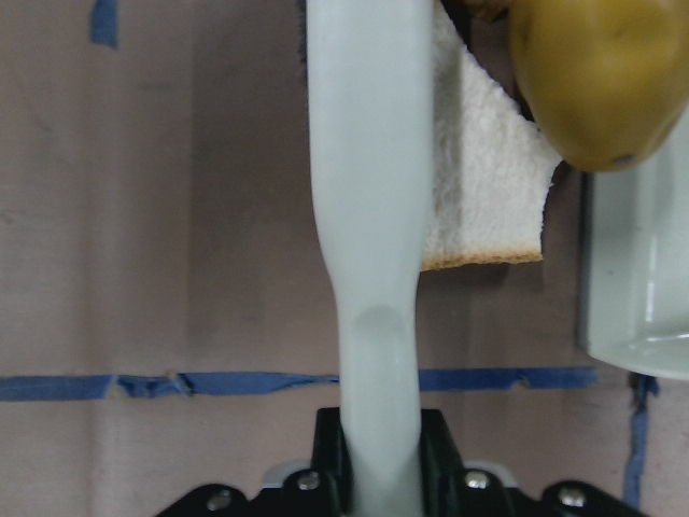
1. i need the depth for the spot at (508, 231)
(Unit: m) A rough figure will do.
0.20 m.
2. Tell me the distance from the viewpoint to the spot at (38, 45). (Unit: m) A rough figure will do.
0.19 m.
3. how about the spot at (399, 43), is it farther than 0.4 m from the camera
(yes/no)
No.
